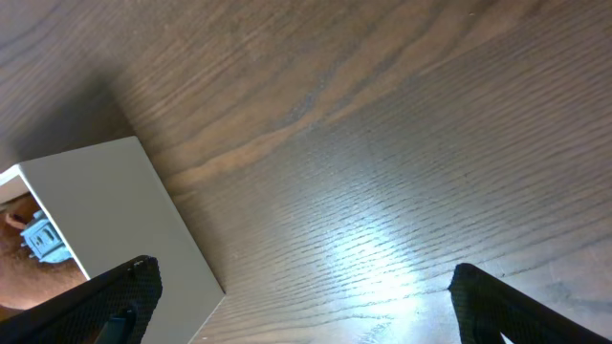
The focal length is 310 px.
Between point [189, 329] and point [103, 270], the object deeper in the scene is point [189, 329].
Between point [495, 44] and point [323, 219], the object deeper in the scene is point [323, 219].
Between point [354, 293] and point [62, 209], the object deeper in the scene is point [354, 293].
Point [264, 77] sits 24 centimeters from the camera.
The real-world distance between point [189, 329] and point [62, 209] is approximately 14 centimeters.
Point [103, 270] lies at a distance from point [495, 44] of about 31 centimeters.
